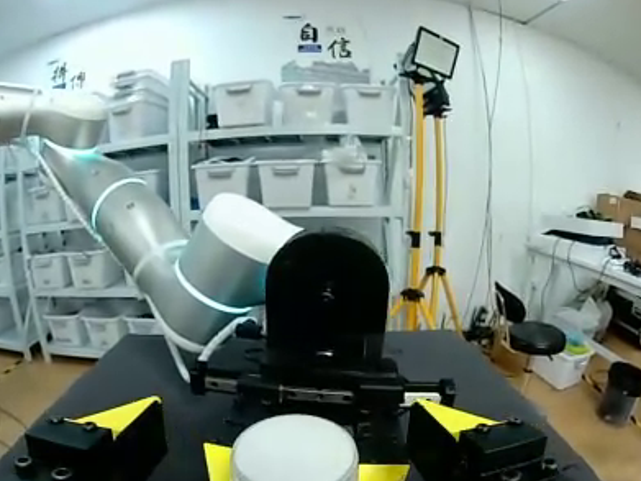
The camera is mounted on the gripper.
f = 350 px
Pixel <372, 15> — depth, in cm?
204.7 centimetres
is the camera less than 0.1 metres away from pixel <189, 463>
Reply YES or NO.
NO
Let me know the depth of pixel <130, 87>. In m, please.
1.531 metres
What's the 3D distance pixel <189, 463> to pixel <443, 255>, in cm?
222.9 centimetres
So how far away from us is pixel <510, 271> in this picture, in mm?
2345 millimetres
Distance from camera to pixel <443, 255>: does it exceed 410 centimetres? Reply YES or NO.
NO
